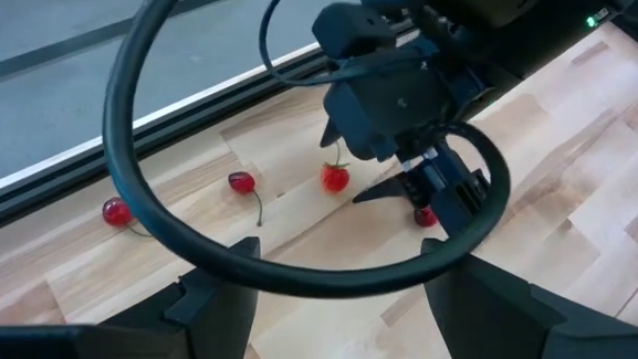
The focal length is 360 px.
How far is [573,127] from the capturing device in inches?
16.70

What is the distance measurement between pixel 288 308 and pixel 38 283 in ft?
0.627

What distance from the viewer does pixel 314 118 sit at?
369 millimetres

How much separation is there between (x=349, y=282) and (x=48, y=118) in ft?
4.977

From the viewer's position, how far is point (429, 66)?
213 millimetres

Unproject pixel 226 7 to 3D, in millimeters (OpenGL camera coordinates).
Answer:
(-418, 773, -1610)

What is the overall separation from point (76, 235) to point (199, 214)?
0.319ft

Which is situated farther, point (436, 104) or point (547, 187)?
point (547, 187)

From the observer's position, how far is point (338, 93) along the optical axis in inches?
7.81

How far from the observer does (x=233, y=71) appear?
1.448 metres

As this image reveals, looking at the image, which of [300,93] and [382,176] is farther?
[300,93]

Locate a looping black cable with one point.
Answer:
(283,242)

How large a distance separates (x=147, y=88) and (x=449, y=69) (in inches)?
54.17

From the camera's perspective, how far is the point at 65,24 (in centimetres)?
142.6

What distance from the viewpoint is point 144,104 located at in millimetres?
1310

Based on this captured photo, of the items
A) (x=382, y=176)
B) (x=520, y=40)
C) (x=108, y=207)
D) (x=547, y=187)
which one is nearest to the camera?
(x=520, y=40)

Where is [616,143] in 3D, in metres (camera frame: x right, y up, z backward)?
(0.347, 0.042, -0.425)

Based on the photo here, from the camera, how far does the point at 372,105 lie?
0.618 feet
